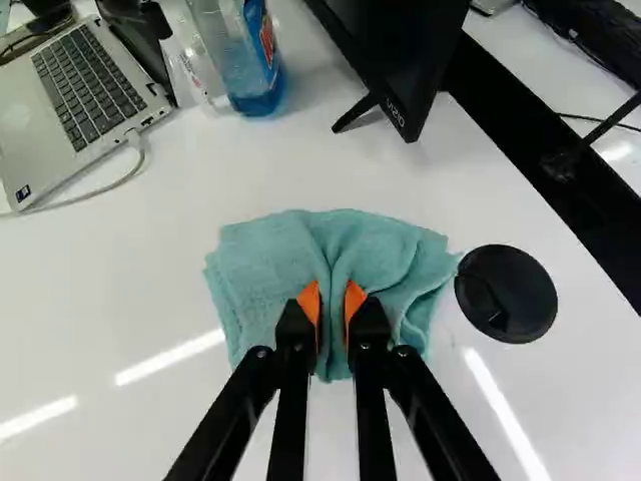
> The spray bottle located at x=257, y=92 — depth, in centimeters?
26.6
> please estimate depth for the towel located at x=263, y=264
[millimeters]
199
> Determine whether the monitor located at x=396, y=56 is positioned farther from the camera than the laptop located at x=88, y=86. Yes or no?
No
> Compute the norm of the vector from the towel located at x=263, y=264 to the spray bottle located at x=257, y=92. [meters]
0.201
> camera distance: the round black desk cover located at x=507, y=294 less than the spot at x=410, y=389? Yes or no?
No
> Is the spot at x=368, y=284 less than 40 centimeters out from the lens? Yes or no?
Yes
